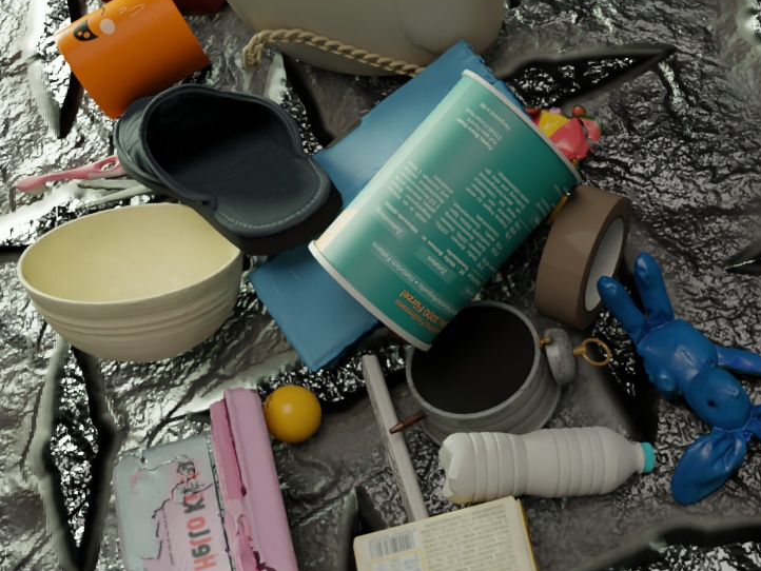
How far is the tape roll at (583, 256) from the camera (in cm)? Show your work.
Edges: (605, 190), (558, 322)
Physical size ≈ 9.4 cm
Size in pixels = √((605 − 558)² + (322 − 190)²) = 140 px
Focal length ≈ 970 px
Depth = focal length × physical size ÷ size in pixels = 970 × 9.4 ÷ 140 = 65.1 cm
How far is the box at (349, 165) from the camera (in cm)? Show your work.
Edges: (471, 49), (284, 335)
Physical size ≈ 24.7 cm
Size in pixels = √((471 − 284)² + (335 − 49)²) = 342 px
Depth = focal length × physical size ÷ size in pixels = 970 × 24.7 ÷ 342 = 70.1 cm
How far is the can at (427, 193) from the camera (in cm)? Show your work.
Edges: (530, 118), (362, 306)
Physical size ≈ 15.8 cm
Size in pixels = √((530 − 362)² + (306 − 118)²) = 252 px
Depth = focal length × physical size ÷ size in pixels = 970 × 15.8 ÷ 252 = 60.8 cm
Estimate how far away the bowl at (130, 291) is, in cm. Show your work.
Edges: (18, 273), (243, 273)
Physical size ≈ 16.1 cm
Size in pixels = 243 − 18 = 225 px
Depth = focal length × physical size ÷ size in pixels = 970 × 16.1 ÷ 225 = 69.4 cm
